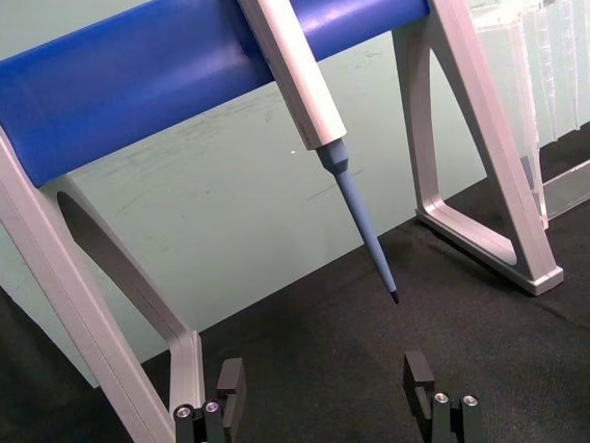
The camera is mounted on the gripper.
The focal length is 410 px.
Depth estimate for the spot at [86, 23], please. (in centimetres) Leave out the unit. 55.4
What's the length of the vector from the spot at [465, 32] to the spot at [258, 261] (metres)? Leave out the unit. 0.572
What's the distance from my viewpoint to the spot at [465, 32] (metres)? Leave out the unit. 0.253
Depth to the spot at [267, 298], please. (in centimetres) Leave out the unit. 43.4
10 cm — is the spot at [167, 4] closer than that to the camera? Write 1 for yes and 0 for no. 0
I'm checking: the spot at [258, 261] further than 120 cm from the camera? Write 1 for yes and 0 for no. 0
